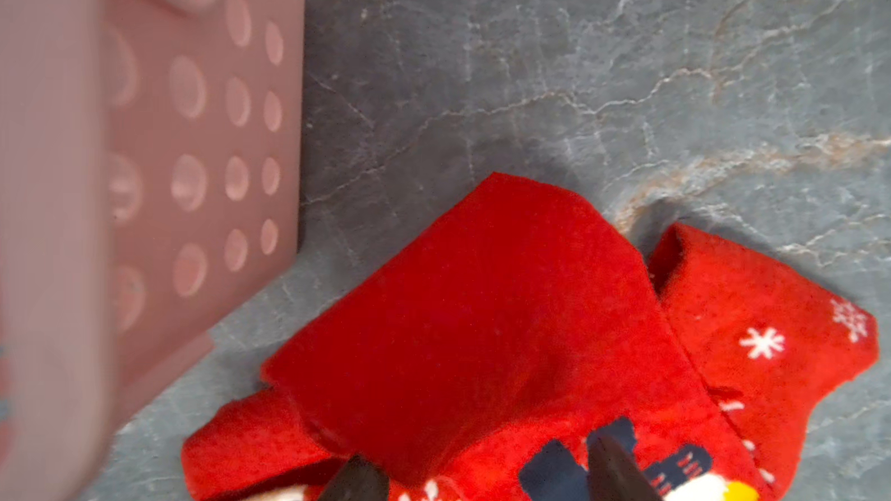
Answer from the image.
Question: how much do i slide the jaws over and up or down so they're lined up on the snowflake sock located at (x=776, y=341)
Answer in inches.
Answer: Right: 3.6 in / up: 0.4 in.

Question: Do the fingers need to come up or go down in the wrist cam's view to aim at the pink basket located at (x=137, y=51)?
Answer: Up.

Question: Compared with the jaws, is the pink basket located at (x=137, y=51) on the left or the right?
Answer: Left.

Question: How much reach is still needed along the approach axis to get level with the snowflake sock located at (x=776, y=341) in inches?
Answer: 1.2 in.

